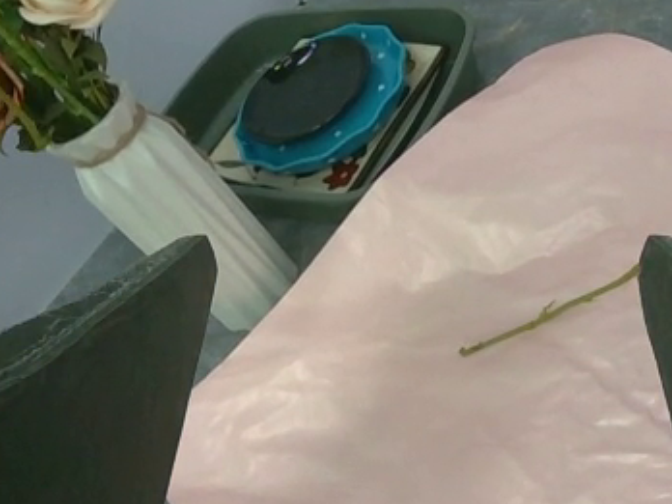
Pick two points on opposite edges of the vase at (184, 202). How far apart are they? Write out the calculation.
True span ≈ 8.1 cm
Edge pixels: (139, 248), (215, 172)
Apparent span = sqrt((215 - 139)^2 + (248 - 172)^2) = 107 px
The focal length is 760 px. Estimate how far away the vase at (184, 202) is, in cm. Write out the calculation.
Depth = focal length * true span / apparent span = 760 * 8.1 / 107 = 57.5 cm
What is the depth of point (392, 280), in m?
0.610
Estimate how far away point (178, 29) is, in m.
0.949
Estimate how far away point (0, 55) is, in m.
0.447
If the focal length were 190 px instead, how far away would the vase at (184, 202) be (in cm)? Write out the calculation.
Depth = focal length * true span / apparent span = 190 * 8.1 / 107 = 14.4 cm
